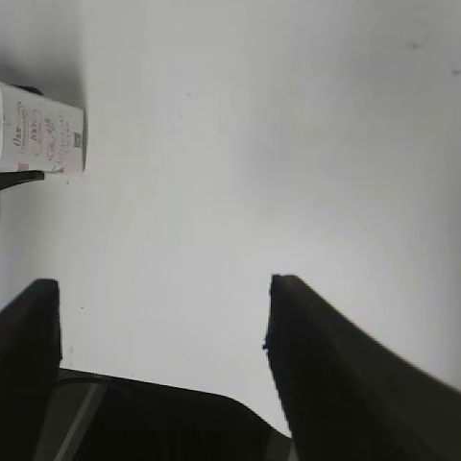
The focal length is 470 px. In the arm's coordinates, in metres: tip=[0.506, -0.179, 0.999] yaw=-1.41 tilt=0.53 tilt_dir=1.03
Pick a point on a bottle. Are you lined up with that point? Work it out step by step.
Bottle: at (18, 130)
Spot straight below the gripper: (290, 221)
Offset right in the image ≈ -0.153 m
Offset up in the image ≈ 0.060 m
Image right, in the arm's axes = (cos(yaw), sin(yaw)) = (cos(-1.41), sin(-1.41)) = (0.160, -0.987)
Image up, in the arm's axes = (-sin(yaw), cos(yaw)) = (0.987, 0.160)
Move = offset right × image right + offset up × image up = -0.153 × (0.160, -0.987) + 0.060 × (0.987, 0.160) = (0.035, 0.161) m
Goal = tip + move = (0.506, -0.179) + (0.035, 0.161) = (0.541, -0.018) m
Length of the move = √(0.035² + 0.161²) = 0.165 m
Lined up (within 0.02 m)? 0.165 ≥ 0.02, so no
